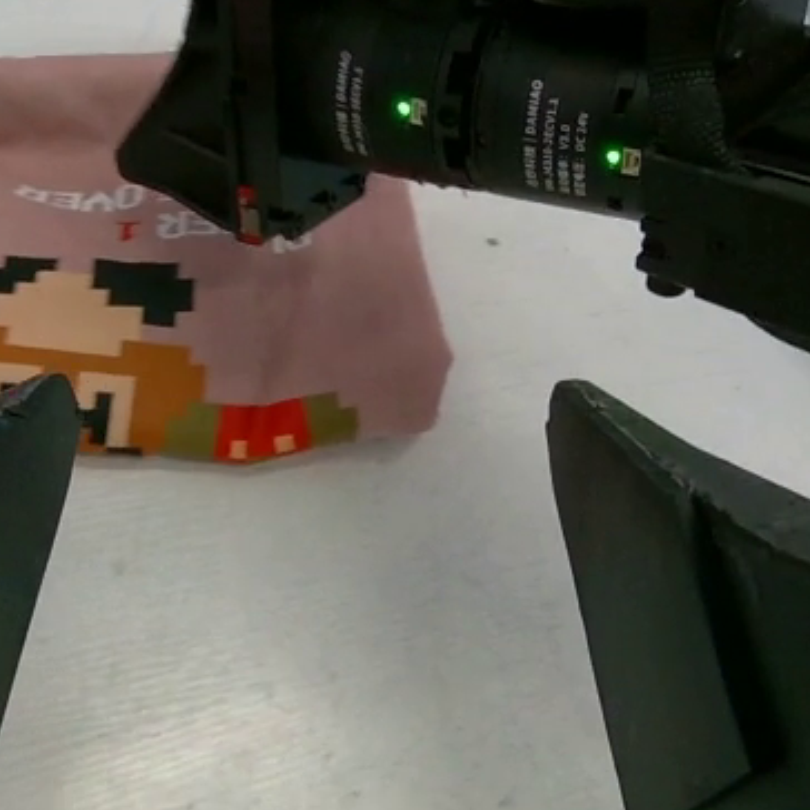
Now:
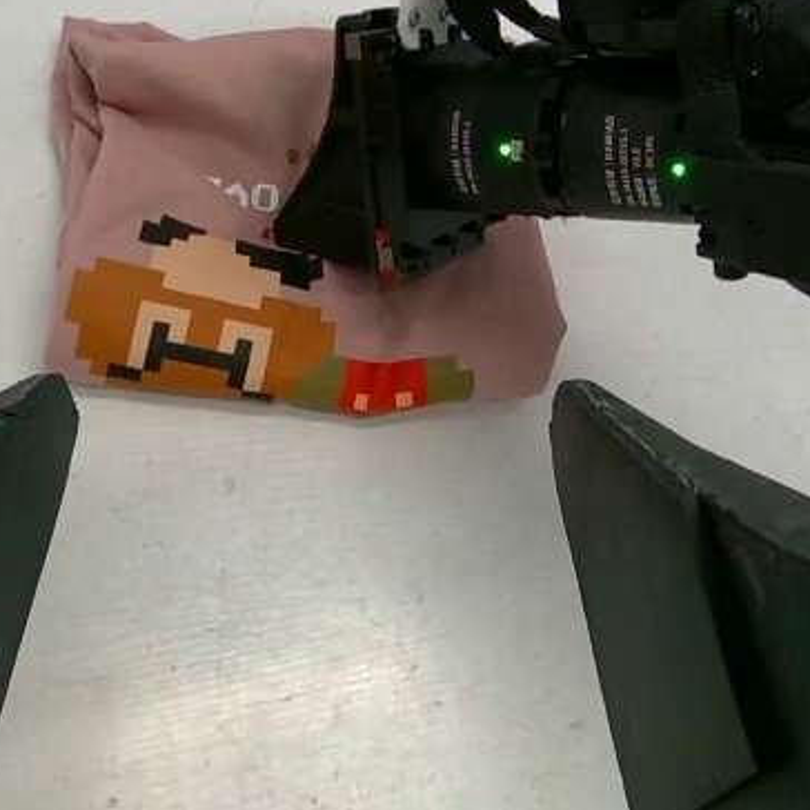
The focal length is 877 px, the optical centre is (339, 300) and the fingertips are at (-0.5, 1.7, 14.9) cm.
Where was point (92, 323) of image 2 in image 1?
out of view
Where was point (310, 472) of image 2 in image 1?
[190, 533]
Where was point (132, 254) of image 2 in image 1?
out of view
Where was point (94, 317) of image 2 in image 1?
out of view
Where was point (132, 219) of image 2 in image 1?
out of view
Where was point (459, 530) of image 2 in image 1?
[365, 594]
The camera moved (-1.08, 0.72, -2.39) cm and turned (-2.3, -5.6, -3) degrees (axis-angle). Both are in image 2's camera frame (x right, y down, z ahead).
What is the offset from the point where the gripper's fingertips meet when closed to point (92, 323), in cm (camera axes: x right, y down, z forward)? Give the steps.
Match in image 1: out of view, so can't triangulate
Depth ≈ 35.7 cm
Right of the camera = (x - centre x) * depth / focal length = (92 - 339) * 35.7 / 877 = -10.1 cm
Down from the camera = (y - centre y) * depth / focal length = (323 - 300) * 35.7 / 877 = 0.9 cm
Offset = (right, down, depth) - fingertips = (-10.1, 0.9, 35.7) - (-0.5, 1.7, 14.9) = (-9.6, -0.8, 20.8) cm
Would the fingertips close on that exact spot? no
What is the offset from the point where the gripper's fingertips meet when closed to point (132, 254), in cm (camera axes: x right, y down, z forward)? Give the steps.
Match in image 1: out of view, so can't triangulate
Depth ≈ 37.7 cm
Right of the camera = (x - centre x) * depth / focal length = (132 - 339) * 37.7 / 877 = -8.9 cm
Down from the camera = (y - centre y) * depth / focal length = (254 - 300) * 37.7 / 877 = -2.0 cm
Offset = (right, down, depth) - fingertips = (-8.9, -2.0, 37.7) - (-0.5, 1.7, 14.9) = (-8.4, -3.7, 22.8) cm
Would the fingertips close on that exact spot? no
